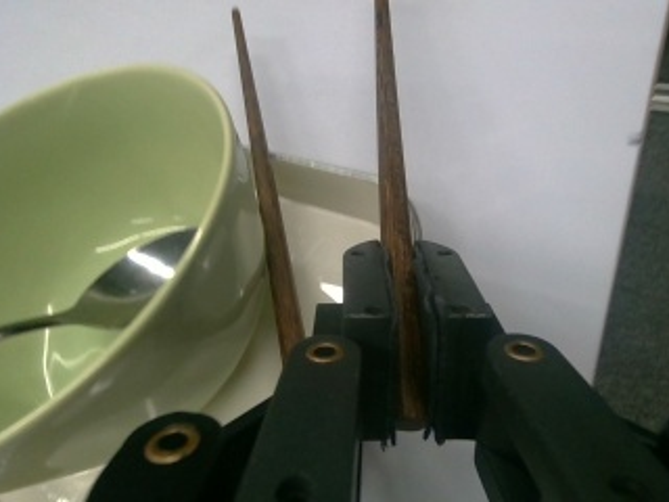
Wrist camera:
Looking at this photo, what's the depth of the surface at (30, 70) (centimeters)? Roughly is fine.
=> 34cm
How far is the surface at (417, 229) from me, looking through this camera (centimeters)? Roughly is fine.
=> 16cm
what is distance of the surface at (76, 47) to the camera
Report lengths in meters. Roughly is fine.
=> 0.34m
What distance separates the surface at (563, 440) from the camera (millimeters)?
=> 51mm
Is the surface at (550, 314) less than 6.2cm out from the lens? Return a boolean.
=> False
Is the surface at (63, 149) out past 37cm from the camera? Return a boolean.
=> False
